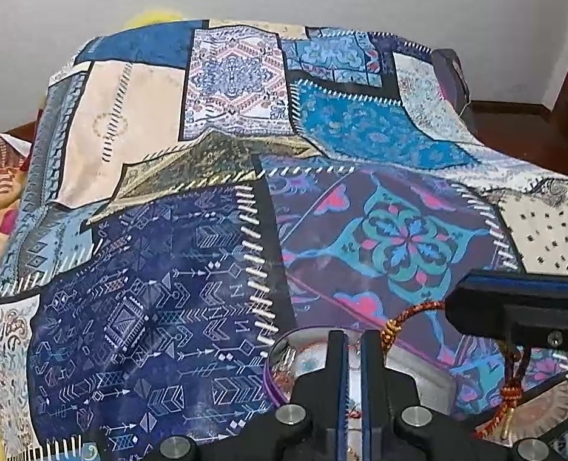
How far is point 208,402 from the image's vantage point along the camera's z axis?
7.42 inches

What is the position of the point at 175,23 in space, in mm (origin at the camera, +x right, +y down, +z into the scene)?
(-235, -409, 644)

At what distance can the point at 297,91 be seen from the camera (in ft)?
1.918

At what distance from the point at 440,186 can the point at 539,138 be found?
6.148 feet

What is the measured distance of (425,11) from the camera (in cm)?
133.1

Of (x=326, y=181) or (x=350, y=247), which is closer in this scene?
(x=350, y=247)

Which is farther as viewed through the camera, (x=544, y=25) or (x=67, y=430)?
(x=544, y=25)

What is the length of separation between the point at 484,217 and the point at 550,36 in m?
2.028

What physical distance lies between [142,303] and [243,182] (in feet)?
0.430

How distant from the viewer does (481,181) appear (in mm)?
377

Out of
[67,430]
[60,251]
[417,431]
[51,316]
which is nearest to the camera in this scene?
[417,431]

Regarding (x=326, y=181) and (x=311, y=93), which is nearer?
(x=326, y=181)

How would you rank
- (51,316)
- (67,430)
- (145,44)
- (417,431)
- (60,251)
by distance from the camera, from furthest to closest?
(145,44) → (60,251) → (51,316) → (67,430) → (417,431)

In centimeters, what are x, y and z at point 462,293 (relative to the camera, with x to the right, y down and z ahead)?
(5.8, 2.1, 11.1)

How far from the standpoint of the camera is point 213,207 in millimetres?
279

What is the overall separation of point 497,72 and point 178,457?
2111 mm

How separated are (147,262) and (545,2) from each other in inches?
84.06

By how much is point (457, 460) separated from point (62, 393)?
237 millimetres

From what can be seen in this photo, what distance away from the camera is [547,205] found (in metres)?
0.322

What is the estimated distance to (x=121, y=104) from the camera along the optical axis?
0.509 meters

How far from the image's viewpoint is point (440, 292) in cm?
24.6

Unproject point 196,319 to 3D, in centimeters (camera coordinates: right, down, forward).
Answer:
(-5.7, 5.5, 22.8)

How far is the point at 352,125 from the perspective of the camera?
0.576 metres
